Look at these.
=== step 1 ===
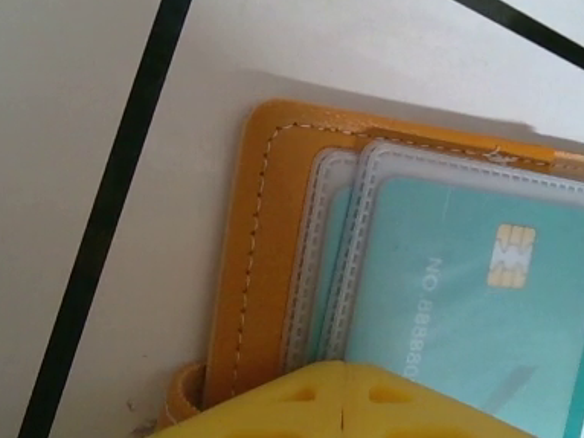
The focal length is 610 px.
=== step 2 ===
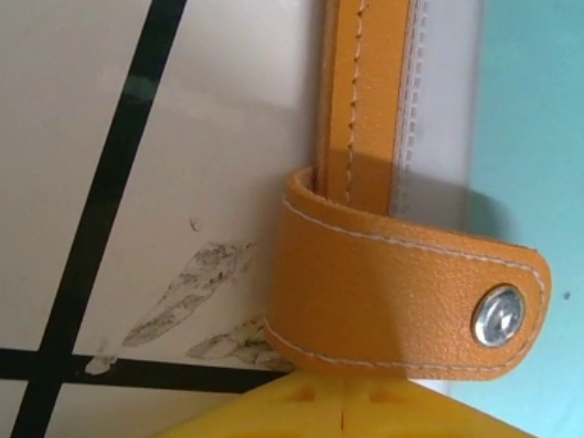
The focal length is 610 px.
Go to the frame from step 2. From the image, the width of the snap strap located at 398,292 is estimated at 2.1 centimetres.
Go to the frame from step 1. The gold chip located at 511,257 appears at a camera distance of 10.5 centimetres.
